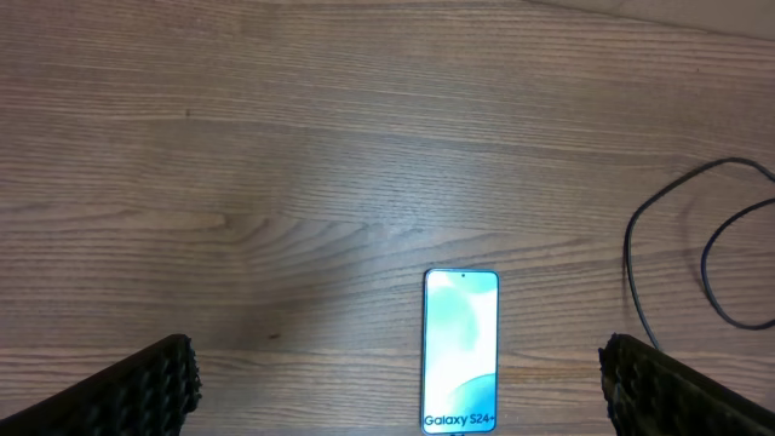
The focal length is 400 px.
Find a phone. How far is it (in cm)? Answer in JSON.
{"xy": [458, 401], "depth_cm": 37.7}
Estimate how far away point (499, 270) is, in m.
0.40
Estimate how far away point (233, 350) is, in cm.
35.4
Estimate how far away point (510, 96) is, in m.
0.41
